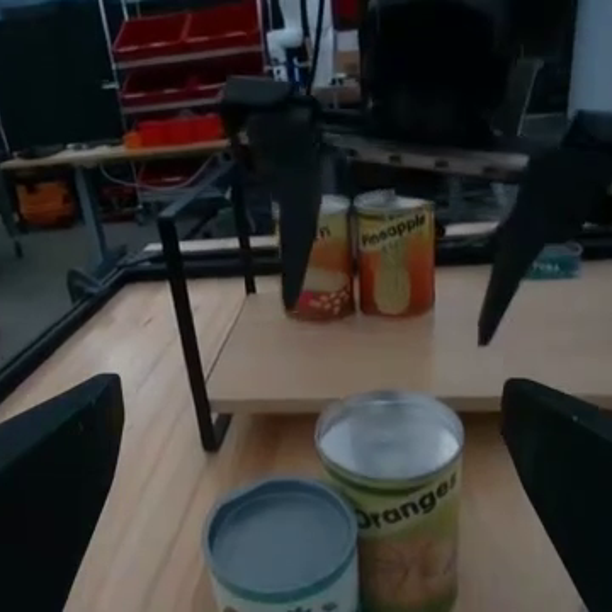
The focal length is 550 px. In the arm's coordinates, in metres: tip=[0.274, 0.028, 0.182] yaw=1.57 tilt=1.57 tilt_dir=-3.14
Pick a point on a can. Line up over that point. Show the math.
Can: at (281, 534)
Spot straight below the gripper: below the picture
Gap right in the picture ≈ -0.019 m
Gap up in the picture ≈ 0.088 m
Picture right, in the arm's axes = (cos(yaw), sin(yaw)) = (cos(1.57), sin(1.57)) = (0.001, 1.000)
Picture up, in the arm's axes = (-sin(yaw), cos(yaw)) = (-1.000, 0.001)
Move = gap right × picture right + gap up × picture up = -0.019 × (0.001, 1.000) + 0.088 × (-1.000, 0.001) = (-0.088, -0.019) m
Goal = tip + move = (0.274, 0.028) + (-0.088, -0.019) = (0.186, 0.009) m
Distance to move = √((-0.088)² + (-0.019)²) = 0.090 m
Already lined up (within 0.02 m)? 0.090 ≥ 0.02, so no
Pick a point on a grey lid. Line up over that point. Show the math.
Grey lid: at (391, 432)
Spot straight below the gripper: below the picture
Gap right in the picture ≈ 0.035 m
Gap up in the picture ≈ 0.127 m
Picture right, in the arm's axes = (cos(yaw), sin(yaw)) = (cos(1.57), sin(1.57)) = (0.001, 1.000)
Picture up, in the arm's axes = (-sin(yaw), cos(yaw)) = (-1.000, 0.001)
Move = gap right × picture right + gap up × picture up = 0.035 × (0.001, 1.000) + 0.127 × (-1.000, 0.001) = (-0.127, 0.035) m
Goal = tip + move = (0.274, 0.028) + (-0.127, 0.035) = (0.147, 0.063) m
Distance to move = √((-0.127)² + 0.035²) = 0.132 m
Already lined up (within 0.02 m)? 0.132 ≥ 0.02, so no
